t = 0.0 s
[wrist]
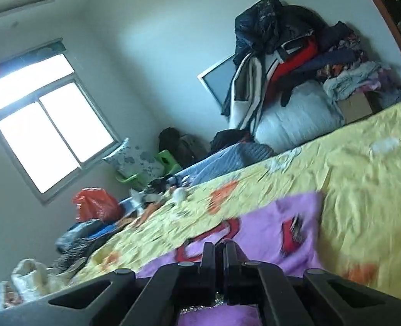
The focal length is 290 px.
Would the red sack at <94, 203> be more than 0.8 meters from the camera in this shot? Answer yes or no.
yes
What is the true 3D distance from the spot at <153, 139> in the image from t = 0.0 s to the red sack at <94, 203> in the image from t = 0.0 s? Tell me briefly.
Somewhere around 1.60 meters.
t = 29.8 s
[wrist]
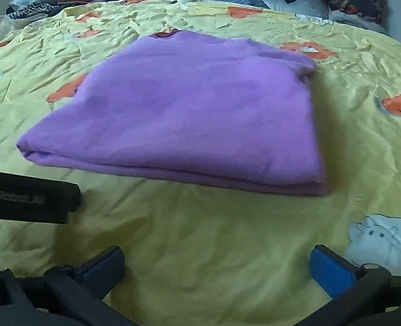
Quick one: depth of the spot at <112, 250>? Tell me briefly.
About 0.12 meters from the camera.
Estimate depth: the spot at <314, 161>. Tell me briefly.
0.16 meters from the camera.
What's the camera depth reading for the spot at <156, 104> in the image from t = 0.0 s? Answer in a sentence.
It's roughly 3.33 meters from the lens.
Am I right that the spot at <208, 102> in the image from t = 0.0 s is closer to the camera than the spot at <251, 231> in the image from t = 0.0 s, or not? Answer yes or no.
no
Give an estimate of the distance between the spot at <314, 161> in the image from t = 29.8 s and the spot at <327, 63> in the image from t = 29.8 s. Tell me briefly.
Roughly 0.29 meters in a straight line.
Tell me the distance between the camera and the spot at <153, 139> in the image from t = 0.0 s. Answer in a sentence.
It's about 3.31 meters away.
